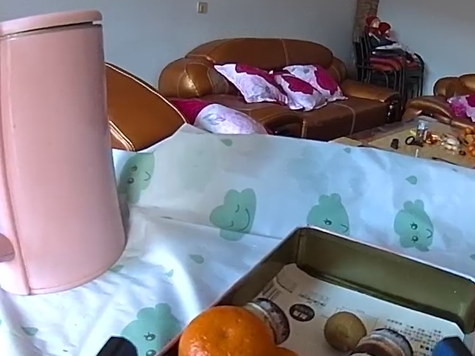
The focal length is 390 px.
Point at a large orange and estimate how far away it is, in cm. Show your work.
Pixel: (224, 349)
Edges: (178, 351), (275, 351)
Size in pixels = 275 - 178 = 97 px
Actual size ≈ 4.7 cm
Distance = focal length · actual size / size in pixels = 390 · 4.7 / 97 = 18.9 cm
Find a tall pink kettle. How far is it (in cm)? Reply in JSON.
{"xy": [32, 78], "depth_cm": 20.7}
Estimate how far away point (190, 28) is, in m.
2.481
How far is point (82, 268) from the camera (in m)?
0.286
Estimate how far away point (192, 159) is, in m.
0.397
